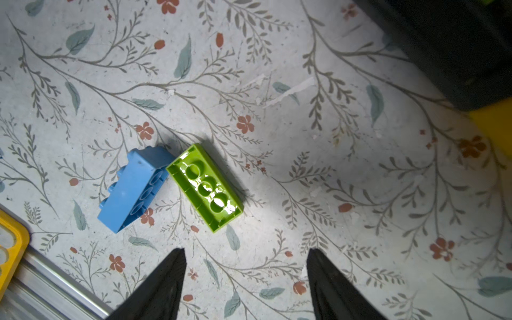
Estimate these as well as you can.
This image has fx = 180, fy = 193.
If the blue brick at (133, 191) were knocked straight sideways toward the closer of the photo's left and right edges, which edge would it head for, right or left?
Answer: left
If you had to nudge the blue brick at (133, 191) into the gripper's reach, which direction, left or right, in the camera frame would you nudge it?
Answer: right
